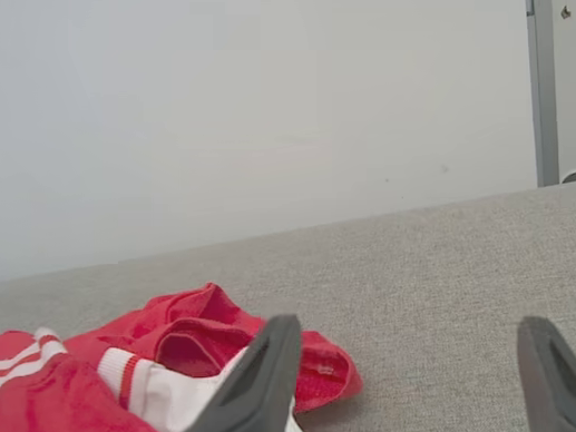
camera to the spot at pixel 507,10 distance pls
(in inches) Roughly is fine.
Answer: 19 inches
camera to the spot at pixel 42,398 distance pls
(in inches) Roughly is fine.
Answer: 8 inches
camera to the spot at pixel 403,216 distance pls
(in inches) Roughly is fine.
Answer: 15 inches
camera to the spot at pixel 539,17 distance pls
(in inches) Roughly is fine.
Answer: 20 inches
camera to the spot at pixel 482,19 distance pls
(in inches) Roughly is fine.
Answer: 20 inches
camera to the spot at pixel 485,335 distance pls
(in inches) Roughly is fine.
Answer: 10 inches
